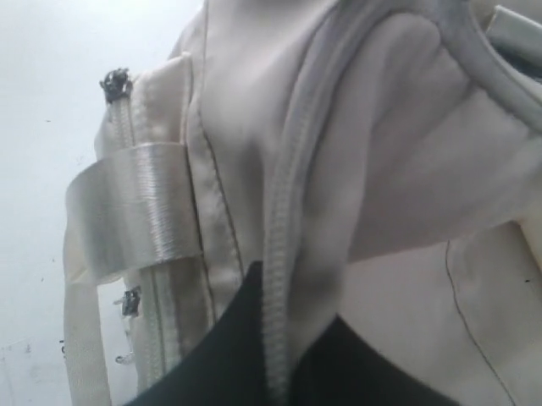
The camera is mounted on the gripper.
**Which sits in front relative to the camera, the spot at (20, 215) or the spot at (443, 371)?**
spot at (443, 371)

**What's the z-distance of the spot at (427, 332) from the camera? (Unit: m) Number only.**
0.250

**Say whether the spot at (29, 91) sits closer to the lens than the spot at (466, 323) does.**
No

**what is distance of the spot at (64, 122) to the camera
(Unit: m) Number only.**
0.313

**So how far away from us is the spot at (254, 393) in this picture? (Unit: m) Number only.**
0.062

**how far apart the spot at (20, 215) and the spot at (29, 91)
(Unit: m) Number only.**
0.098

